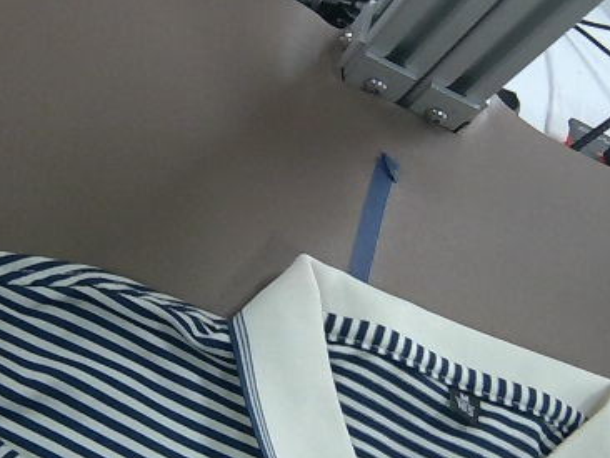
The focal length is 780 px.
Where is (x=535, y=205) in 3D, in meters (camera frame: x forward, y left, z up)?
(0.378, -0.112, 0.011)

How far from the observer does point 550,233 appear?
375 millimetres

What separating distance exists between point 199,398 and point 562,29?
0.196 meters

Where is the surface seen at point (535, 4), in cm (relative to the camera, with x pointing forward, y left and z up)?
(29.5, -8.7, 8.5)

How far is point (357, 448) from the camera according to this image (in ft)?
0.963

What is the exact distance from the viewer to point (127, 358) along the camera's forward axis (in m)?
0.270

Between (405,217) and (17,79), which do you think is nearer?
(17,79)

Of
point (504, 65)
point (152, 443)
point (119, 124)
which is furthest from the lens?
point (504, 65)

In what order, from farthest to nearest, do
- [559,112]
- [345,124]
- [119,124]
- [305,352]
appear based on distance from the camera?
[559,112] → [345,124] → [119,124] → [305,352]

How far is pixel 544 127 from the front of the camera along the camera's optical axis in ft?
1.818

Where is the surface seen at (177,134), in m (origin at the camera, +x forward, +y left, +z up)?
(0.314, 0.052, 0.039)

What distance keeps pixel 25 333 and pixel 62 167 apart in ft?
0.216

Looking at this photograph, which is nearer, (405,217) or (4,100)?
(4,100)

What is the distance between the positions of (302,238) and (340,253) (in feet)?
0.059

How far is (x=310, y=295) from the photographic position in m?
0.288

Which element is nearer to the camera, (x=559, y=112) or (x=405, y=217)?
(x=405, y=217)

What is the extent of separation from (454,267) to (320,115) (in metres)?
0.090

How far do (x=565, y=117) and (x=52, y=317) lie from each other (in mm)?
423

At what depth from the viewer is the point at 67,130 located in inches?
11.64

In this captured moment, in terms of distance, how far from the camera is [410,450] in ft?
0.985

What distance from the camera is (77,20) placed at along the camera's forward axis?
0.316 metres

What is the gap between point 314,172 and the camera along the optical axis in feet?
1.095

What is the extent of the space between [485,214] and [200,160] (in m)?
0.138
